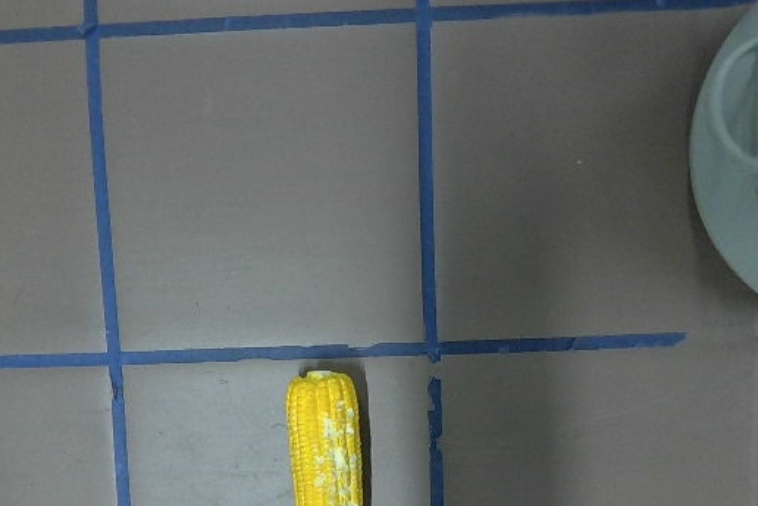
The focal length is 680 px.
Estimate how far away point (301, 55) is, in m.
0.492
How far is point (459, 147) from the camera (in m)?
0.494
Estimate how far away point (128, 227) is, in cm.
50.8
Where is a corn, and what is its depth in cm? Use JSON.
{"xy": [320, 399], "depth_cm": 47.3}
